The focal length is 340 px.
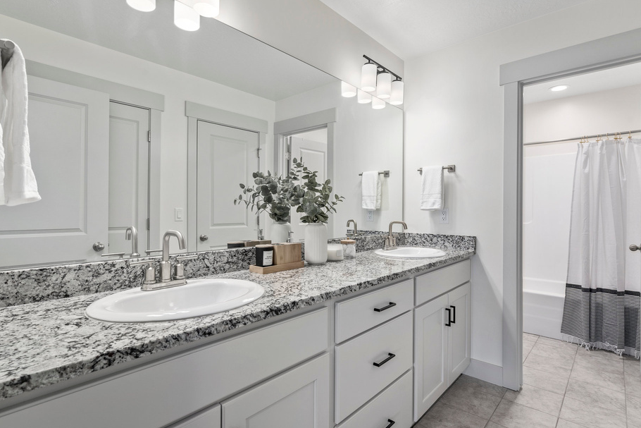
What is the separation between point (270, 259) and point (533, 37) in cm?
215

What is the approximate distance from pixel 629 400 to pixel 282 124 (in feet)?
8.40

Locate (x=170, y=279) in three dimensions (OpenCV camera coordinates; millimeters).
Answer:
(-532, 231, 1215)

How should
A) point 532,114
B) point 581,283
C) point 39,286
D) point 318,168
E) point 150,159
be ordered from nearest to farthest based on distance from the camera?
point 39,286 < point 150,159 < point 318,168 < point 581,283 < point 532,114

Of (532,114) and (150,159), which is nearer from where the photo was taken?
(150,159)

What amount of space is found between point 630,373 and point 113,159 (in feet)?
11.0

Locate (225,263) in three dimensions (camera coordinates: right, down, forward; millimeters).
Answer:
(-412, 214, 1492)

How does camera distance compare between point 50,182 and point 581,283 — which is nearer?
point 50,182

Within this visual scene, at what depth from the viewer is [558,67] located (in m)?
2.03

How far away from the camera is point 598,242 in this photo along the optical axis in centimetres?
287

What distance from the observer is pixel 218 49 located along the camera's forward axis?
1484 mm

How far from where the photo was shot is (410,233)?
8.69ft

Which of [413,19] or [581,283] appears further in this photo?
[581,283]

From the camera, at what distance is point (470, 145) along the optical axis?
2.36 metres

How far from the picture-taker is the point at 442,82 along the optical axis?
251cm

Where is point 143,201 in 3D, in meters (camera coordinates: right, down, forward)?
(-0.65, -0.05, 1.26)

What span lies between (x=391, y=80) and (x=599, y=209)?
7.03 ft

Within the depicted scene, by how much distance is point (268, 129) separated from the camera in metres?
1.65

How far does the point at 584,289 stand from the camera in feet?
9.45

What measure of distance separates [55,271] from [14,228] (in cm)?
16

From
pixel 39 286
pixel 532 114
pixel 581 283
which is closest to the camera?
pixel 39 286

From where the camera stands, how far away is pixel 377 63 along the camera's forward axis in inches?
94.0

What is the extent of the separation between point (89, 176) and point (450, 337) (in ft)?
6.49
